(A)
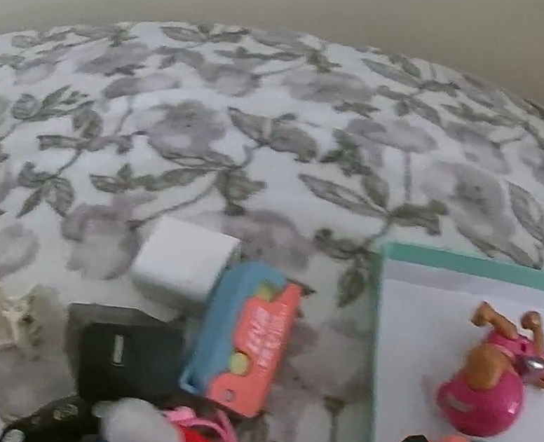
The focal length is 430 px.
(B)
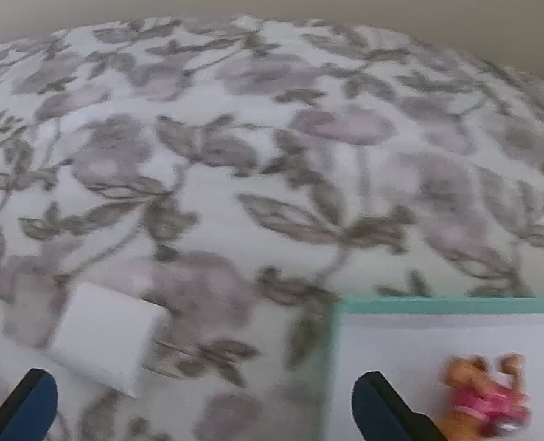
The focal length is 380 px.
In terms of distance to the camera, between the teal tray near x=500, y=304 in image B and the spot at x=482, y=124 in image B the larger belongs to the spot at x=482, y=124 in image B.
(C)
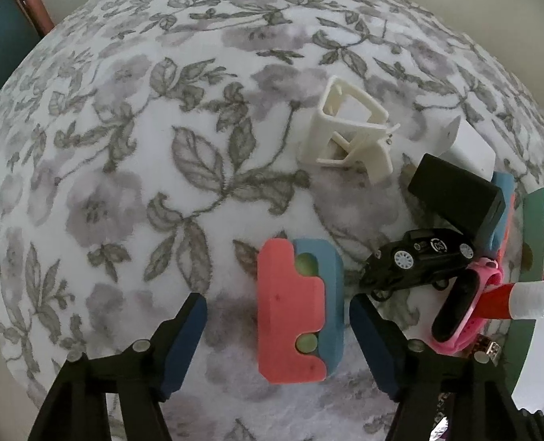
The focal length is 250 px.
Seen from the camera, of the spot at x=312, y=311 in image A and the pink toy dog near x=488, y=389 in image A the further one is the spot at x=312, y=311 in image A.
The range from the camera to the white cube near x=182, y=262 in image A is 20.9 cm.
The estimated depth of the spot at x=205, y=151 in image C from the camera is 14.7 cm.
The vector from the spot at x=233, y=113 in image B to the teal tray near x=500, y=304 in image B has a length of 20.2 cm.
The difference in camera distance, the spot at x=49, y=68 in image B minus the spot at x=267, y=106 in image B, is 4.4 cm.
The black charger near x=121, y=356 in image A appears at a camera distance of 15.3 cm.
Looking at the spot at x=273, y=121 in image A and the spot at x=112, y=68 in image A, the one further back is the spot at x=112, y=68 in image A.
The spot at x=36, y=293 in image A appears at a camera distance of 19.1 cm.
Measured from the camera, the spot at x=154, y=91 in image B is 26.9 cm away.
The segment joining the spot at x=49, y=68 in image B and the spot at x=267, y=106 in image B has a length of 22.7 cm.
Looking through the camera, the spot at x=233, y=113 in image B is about 25.3 cm away.
